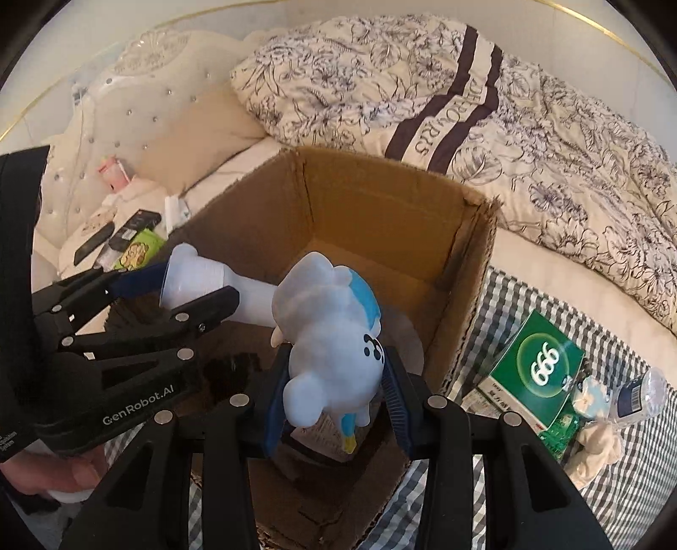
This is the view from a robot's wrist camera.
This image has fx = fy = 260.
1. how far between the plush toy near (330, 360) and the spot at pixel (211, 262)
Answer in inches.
4.3
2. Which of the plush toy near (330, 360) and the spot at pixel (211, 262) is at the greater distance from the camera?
spot at pixel (211, 262)
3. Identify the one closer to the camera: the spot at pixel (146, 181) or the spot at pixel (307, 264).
spot at pixel (307, 264)
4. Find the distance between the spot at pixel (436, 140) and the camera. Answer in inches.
15.9
